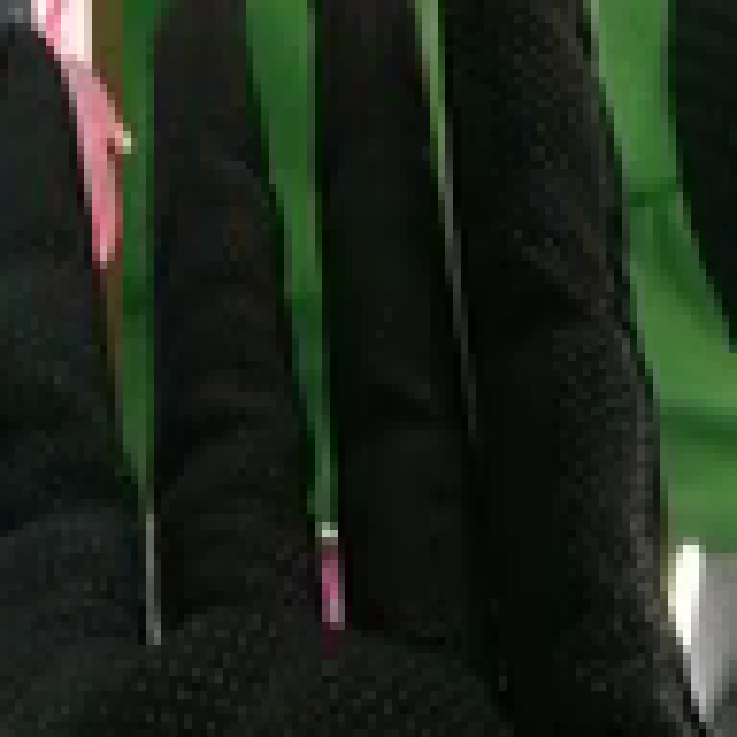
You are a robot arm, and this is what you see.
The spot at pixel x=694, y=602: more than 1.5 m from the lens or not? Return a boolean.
true

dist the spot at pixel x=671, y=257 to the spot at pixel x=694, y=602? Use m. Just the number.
1.87

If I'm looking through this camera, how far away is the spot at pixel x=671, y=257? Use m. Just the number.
1.47

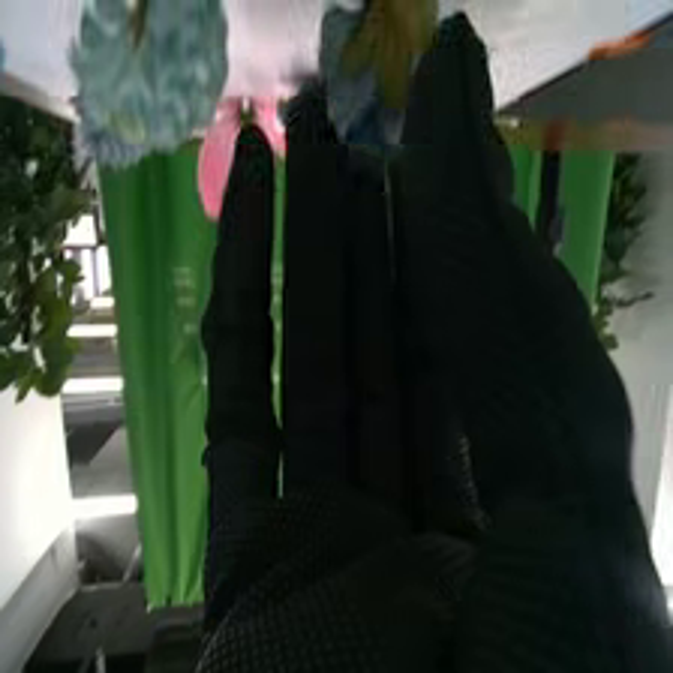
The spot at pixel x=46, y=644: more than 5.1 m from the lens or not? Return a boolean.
false

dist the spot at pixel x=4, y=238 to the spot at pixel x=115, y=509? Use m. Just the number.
1.31

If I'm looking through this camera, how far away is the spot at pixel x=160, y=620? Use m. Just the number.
2.40

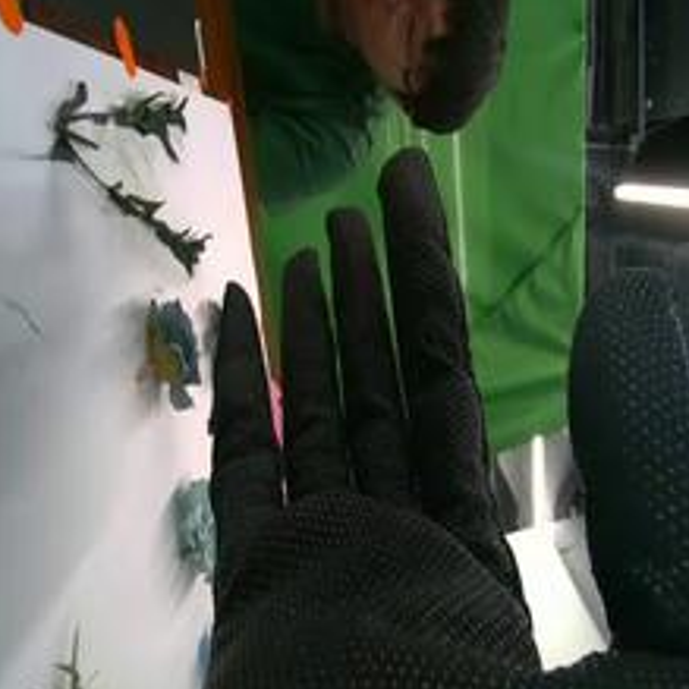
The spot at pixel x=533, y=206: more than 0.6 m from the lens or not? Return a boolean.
true

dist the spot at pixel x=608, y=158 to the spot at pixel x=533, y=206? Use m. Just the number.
1.44

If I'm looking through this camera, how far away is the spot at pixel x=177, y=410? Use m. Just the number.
0.25

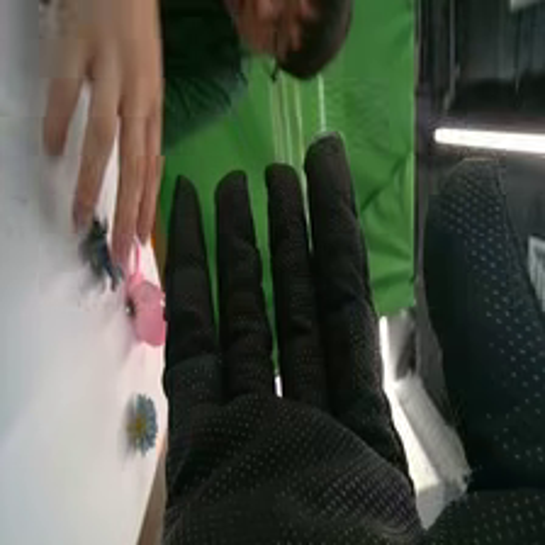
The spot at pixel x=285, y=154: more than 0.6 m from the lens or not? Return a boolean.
true

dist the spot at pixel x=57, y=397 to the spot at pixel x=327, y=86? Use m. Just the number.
1.34

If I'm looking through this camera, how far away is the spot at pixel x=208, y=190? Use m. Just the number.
1.33

